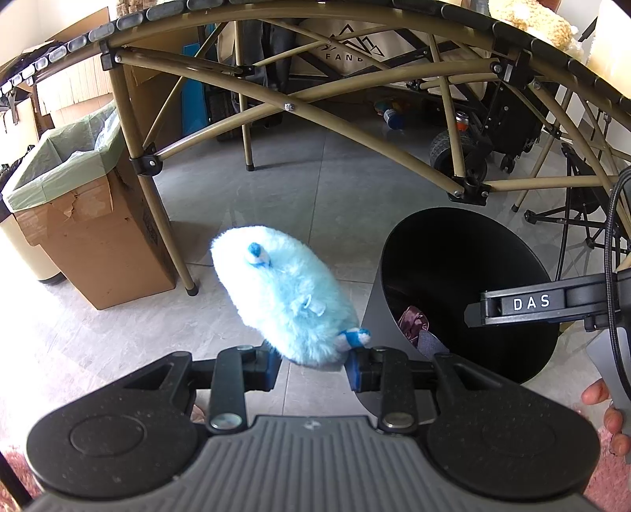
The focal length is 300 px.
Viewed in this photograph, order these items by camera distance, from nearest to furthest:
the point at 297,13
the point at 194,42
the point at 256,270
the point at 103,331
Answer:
1. the point at 256,270
2. the point at 297,13
3. the point at 103,331
4. the point at 194,42

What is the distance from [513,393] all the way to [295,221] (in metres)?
0.652

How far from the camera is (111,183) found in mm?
336

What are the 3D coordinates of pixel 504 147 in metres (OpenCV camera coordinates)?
(0.636, -0.387, 0.777)

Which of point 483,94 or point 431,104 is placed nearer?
point 483,94

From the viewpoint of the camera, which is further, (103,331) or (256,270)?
(103,331)

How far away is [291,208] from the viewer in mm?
720

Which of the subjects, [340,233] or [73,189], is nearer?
[73,189]

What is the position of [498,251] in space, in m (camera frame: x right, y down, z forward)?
(0.238, -0.015, 0.328)

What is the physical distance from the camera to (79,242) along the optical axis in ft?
1.237

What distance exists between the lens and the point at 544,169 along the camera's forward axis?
3.126 feet

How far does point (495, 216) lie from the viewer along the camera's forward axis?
738 millimetres

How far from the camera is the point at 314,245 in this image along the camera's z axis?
2.122 ft

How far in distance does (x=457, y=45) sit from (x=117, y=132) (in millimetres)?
730

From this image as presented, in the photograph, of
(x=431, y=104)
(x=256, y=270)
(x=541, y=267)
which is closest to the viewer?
(x=256, y=270)

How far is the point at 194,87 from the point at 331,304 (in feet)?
3.211

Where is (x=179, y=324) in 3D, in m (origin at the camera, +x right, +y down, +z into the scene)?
(-0.260, 0.119, 0.519)

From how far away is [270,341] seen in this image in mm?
106

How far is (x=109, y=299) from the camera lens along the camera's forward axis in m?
0.509

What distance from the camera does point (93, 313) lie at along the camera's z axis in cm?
51.4

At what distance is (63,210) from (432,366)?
47.7cm

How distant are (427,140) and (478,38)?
36.00 inches

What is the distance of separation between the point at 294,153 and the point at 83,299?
2.405ft
